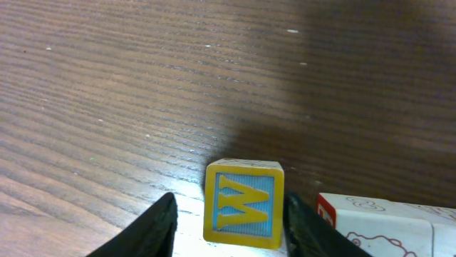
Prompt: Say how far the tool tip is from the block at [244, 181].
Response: 0.7 inches

